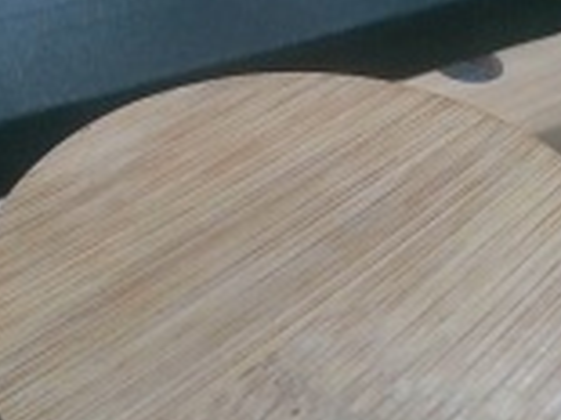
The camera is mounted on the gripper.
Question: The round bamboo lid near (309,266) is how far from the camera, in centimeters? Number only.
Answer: 6.6

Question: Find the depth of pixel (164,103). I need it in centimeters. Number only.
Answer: 8.2

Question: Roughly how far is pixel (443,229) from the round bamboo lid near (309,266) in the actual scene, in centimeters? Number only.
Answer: 1.3

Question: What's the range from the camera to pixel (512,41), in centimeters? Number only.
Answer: 17.5

